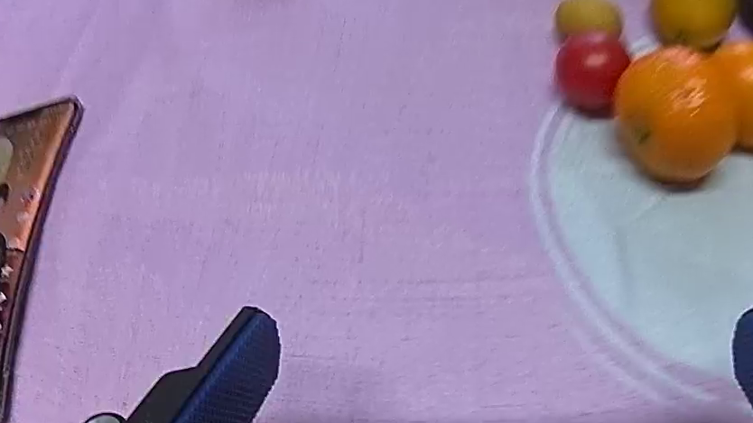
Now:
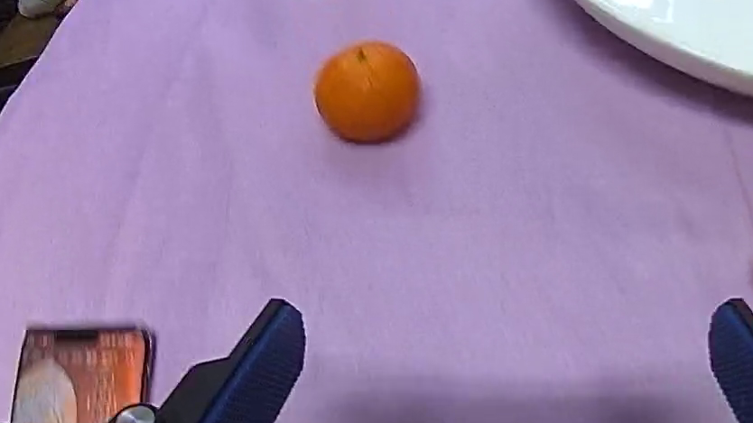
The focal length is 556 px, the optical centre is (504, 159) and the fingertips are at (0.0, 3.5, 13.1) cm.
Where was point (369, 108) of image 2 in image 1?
out of view
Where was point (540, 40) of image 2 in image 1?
out of view
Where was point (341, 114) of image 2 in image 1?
out of view
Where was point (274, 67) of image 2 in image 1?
out of view
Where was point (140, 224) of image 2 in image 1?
[87, 45]
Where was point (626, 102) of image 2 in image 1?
out of view
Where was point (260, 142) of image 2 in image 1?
out of view
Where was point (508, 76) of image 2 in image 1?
out of view
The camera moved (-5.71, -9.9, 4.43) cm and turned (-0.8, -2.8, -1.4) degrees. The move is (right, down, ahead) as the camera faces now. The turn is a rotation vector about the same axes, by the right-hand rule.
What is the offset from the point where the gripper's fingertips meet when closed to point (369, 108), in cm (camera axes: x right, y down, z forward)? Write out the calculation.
Match in image 1: out of view, so can't triangulate
Depth: about 21.6 cm
Right of the camera: about -5.4 cm
Down from the camera: about -2.0 cm
Offset = (right, down, depth) - fingertips = (-5.4, -2.0, 21.6) - (0.0, 3.5, 13.1) = (-5.4, -5.5, 8.5) cm
Between the fingers? no
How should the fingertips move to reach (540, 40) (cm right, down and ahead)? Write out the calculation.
Match in image 1: out of view, so can't triangulate
Depth: about 26.7 cm
Right of the camera = (x - centre x) * depth / focal length = (540 - 504) * 26.7 / 556 = 1.7 cm
Down from the camera = (y - centre y) * depth / focal length = (40 - 159) * 26.7 / 556 = -5.7 cm
Offset = (right, down, depth) - fingertips = (1.7, -5.7, 26.7) - (0.0, 3.5, 13.1) = (1.7, -9.2, 13.6) cm
Between the fingers? no
